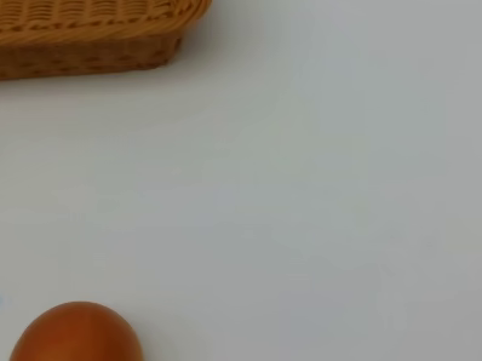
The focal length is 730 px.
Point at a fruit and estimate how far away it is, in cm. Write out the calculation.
Location: (76, 356)
Endpoints: (11, 354), (142, 354)
Span in the image = 142 - 11 = 131 px
True span ≈ 6.2 cm
Depth = focal length × true span / span in the image = 730 × 6.2 / 131 = 34.5 cm
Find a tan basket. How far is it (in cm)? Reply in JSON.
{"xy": [19, 49], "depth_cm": 49.6}
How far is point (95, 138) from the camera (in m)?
0.502
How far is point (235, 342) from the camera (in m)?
0.395
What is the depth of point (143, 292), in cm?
41.9
